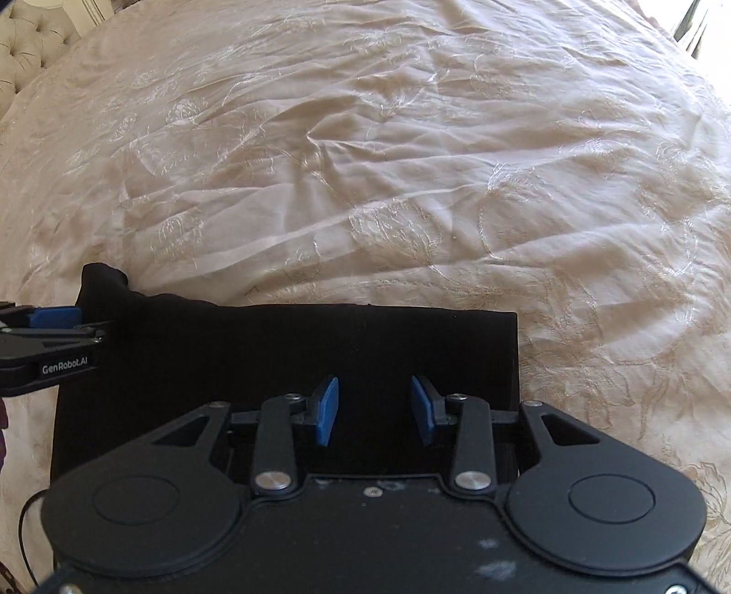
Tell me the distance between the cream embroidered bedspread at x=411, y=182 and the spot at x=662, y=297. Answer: 0.185 m
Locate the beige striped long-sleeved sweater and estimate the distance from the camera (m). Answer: Not in view
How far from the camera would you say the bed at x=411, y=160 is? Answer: 0.224 m
